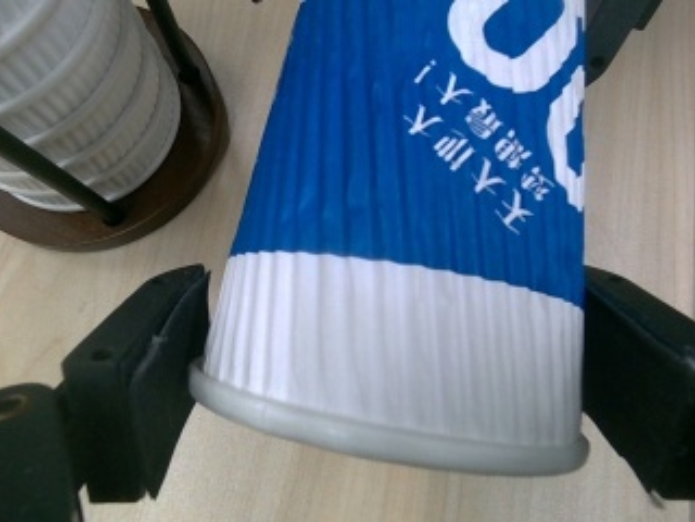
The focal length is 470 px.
camera depth of the surface at column 672, row 279:
187 millimeters
the surface at column 131, row 255 distance to camera:
182 millimeters
which farther the surface at column 220, row 133 or the surface at column 643, row 412:
the surface at column 220, row 133
the surface at column 174, row 92 distance from lens:
176 millimeters
